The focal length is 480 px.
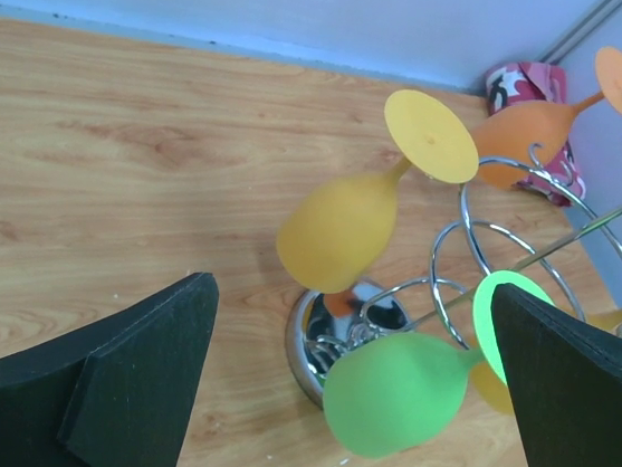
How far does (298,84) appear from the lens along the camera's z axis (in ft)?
2.14

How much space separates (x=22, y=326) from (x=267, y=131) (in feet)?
1.07

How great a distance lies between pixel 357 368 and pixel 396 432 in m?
0.05

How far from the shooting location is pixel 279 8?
0.62m

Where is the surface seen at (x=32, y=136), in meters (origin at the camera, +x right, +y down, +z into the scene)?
(-0.245, -0.086, 0.446)

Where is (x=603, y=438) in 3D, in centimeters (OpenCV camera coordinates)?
(5.0, 3.5, 7.7)

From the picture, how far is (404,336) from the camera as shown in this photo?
0.34 metres

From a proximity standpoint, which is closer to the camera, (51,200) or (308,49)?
(51,200)

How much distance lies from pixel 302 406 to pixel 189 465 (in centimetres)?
10.6

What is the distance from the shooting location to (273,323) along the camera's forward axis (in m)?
0.46

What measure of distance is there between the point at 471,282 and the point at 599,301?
0.920ft

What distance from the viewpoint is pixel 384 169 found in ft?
2.12

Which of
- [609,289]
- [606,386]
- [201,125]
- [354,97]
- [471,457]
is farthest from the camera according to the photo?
[609,289]

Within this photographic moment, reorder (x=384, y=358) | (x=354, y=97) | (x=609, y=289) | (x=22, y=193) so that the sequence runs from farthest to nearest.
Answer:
(x=609, y=289) > (x=354, y=97) > (x=22, y=193) > (x=384, y=358)

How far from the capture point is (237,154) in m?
0.54

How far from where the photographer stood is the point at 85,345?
0.09m

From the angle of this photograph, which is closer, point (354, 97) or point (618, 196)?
point (354, 97)

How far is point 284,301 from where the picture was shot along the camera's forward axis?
18.86 inches

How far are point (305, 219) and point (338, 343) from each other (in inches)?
5.60

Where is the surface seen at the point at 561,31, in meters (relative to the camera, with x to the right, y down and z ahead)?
(0.455, -0.367, 0.829)

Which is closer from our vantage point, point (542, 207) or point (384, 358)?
point (384, 358)

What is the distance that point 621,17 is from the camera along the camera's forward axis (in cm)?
77.5

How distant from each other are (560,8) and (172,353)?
897 mm
